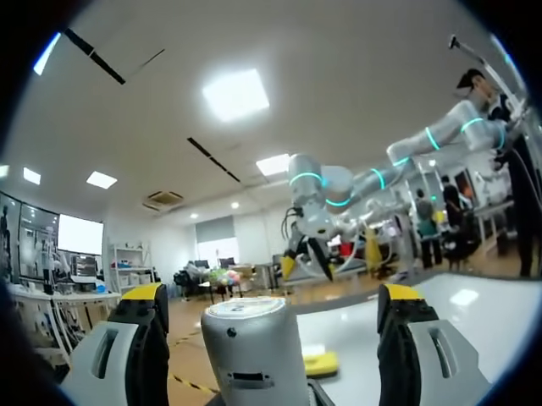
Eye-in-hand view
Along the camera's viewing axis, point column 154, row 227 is four hundred twenty-six centimetres out.
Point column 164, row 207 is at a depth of four hundred fifteen centimetres.
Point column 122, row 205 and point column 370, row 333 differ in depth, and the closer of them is point column 370, row 333.
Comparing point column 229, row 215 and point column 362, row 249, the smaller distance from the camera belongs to point column 362, row 249.
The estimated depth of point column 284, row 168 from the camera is three hundred fifty-seven centimetres.
